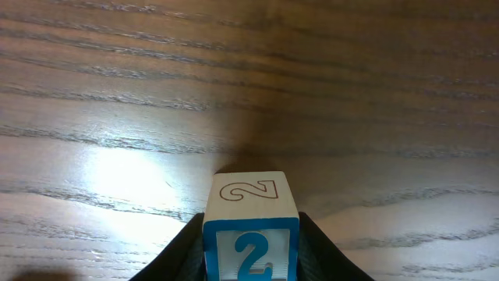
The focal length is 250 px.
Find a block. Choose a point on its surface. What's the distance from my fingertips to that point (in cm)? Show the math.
Where the fingertips would meet: at (246, 232), depth ≈ 9.5 cm
Block: at (252, 221), depth ≈ 7.7 cm
Ahead = object depth − fingertip depth = 7.7 − 9.5 = -1.8 cm
Right of the fingertips ≈ 0.2 cm
Down from the fingertips ≈ -1.0 cm
Straight-line distance = √(ahead² + right² + down²) = √((-1.8)² + 0.2² + (-1.0)²) = 2.1 cm
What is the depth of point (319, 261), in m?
0.06
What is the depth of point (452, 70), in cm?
9.4
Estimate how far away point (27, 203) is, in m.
0.11
